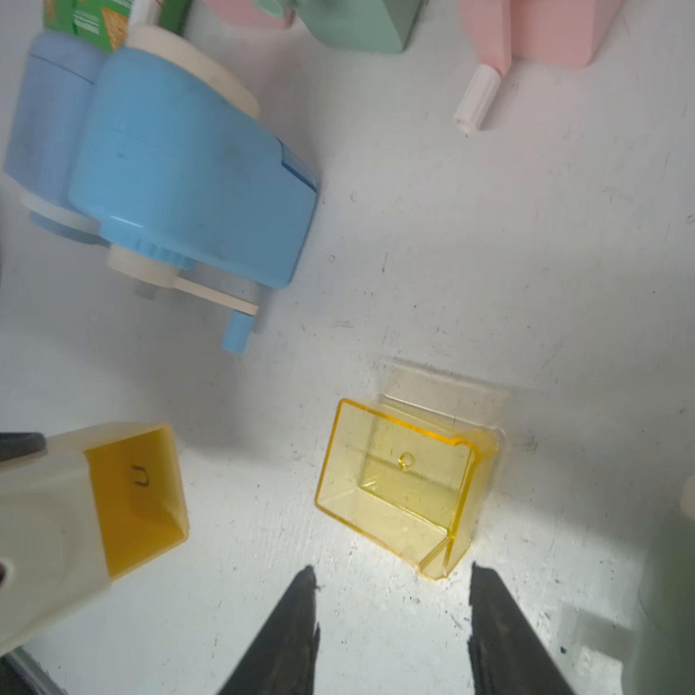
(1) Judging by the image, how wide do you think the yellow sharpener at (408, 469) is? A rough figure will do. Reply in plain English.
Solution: Maybe 72 millimeters.
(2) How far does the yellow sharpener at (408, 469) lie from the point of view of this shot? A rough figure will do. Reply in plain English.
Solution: It's 167 millimeters away.
